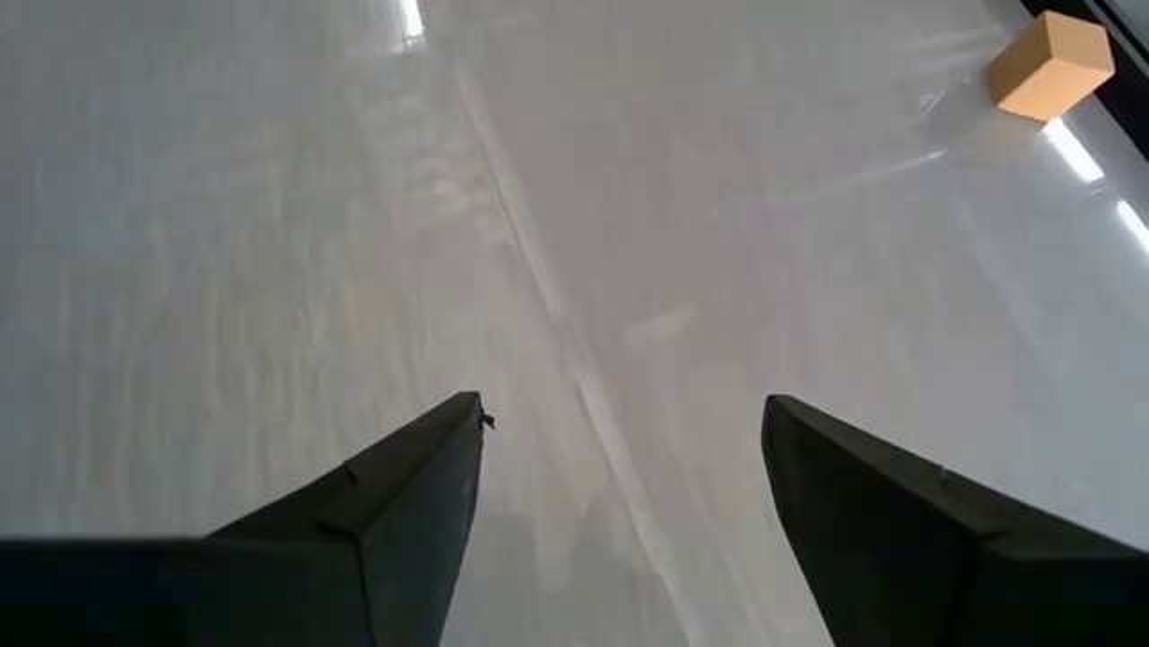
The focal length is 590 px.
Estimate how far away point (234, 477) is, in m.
0.172
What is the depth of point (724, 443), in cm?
19.7
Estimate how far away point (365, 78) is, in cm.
23.0
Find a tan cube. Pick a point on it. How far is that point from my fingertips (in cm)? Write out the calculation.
Where the fingertips would meet: pixel (630, 425), depth ≈ 10.9 cm
Tan cube: pixel (1051, 69), depth ≈ 25.3 cm
Forward = object depth - fingertip depth = 25.3 - 10.9 = 14.4 cm
Right of the fingertips ≈ 19.8 cm
Down from the fingertips ≈ -13.0 cm
Straight-line distance = sqrt(forward^2 + right^2 + down^2) = sqrt(14.4^2 + 19.8^2 + (-13.0)^2) = 27.7 cm
